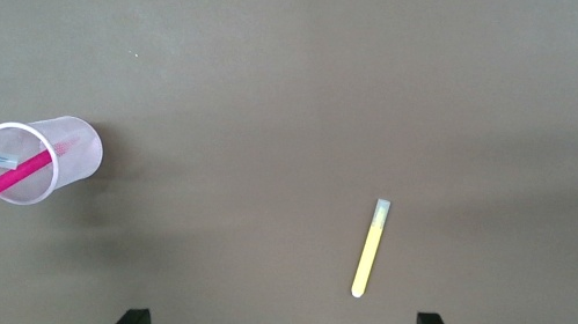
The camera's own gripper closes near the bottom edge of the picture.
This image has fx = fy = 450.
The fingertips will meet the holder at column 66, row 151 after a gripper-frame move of 26.3 centimetres to the left, 3.0 centimetres up and 33.6 centimetres forward.
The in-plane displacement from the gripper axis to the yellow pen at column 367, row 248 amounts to 7.8 centimetres to the right and 10.0 centimetres down.
